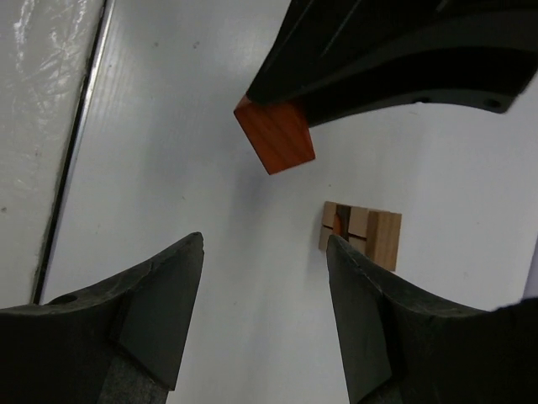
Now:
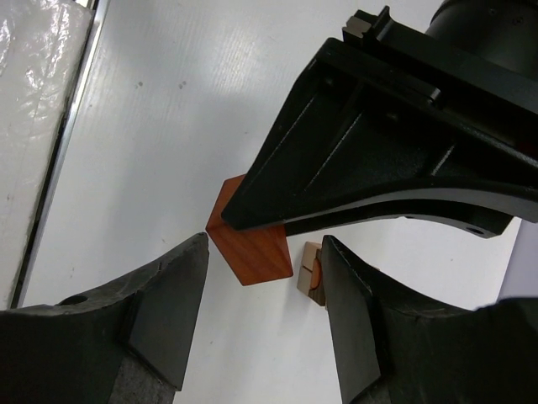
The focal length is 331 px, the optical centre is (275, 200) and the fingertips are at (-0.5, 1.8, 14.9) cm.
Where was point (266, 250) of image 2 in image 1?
[289, 130]
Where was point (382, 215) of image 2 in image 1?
[397, 96]
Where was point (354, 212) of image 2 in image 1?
[368, 88]
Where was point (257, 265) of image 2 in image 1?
[282, 149]
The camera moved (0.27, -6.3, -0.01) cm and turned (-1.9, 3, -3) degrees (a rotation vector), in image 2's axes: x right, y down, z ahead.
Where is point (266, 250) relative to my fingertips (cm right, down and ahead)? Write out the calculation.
Same point in image 1: (289, 130)
Lens distortion: small
Without the rotation = (289, 130) rotated by (1.9, -3, 3) degrees = (276, 119)
Shift in y = 119 − 250 = -131 px
Pixels from centre = 119 − 200 = -81 px
Depth = (focal length × move down − pixels from centre × move ahead) / shift = (331 × (-6.3) − (-81) × (-0.01)) / (-131) = (-2085.3 − 0.81) / (-131) = -2086.11 / (-131) = 15.9 cm
Right of the camera = (x − centre x) × depth / focal length = (266 − 275) × 15.9 / 331 = -0.4 cm
Down from the camera = (y − centre y) × depth / focal length = (250 − 200) × 15.9 / 331 = 2.4 cm
From the fingertips = (right, down, depth) − fingertips = (-0.4, 2.4, 15.9) − (-0.5, 1.8, 14.9) = (0.1, 0.6, 1.0) cm
Between the fingers? maybe
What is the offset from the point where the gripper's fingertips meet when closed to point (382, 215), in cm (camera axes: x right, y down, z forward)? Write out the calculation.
Same point in image 1: (397, 96)
Lens distortion: small
Without the rotation = (397, 96) rotated by (1.9, -3, 3) degrees = (384, 92)
Shift in y = 92 − 215 = -123 px
Pixels from centre = 92 − 200 = -108 px
Depth = (focal length × move down − pixels from centre × move ahead) / shift = (331 × (-6.3) − (-108) × (-0.01)) / (-123) = (-2085.3 − 1.08) / (-123) = -2086.38 / (-123) = 17.0 cm
Right of the camera = (x − centre x) × depth / focal length = (382 − 275) × 17.0 / 331 = 5.5 cm
Down from the camera = (y − centre y) × depth / focal length = (215 − 200) × 17.0 / 331 = 0.8 cm
From the fingertips = (right, down, depth) − fingertips = (5.5, 0.8, 17.0) − (-0.5, 1.8, 14.9) = (6.0, -1.0, 2.1) cm
Between the fingers? no
